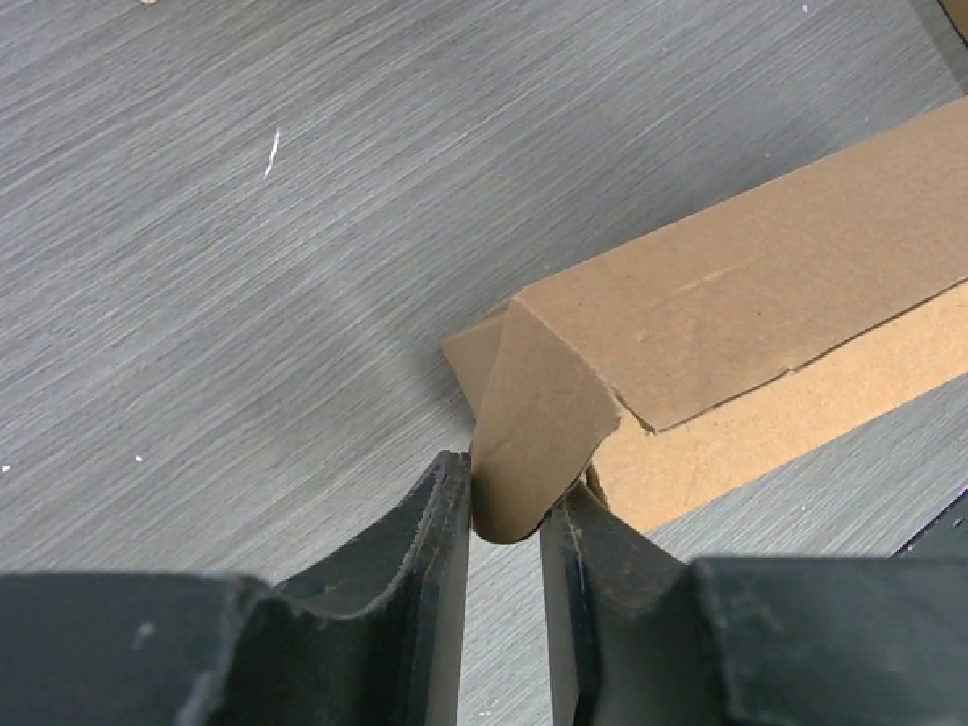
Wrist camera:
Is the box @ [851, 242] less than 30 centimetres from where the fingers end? Yes.
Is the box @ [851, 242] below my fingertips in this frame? No.
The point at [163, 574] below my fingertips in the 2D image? Yes.
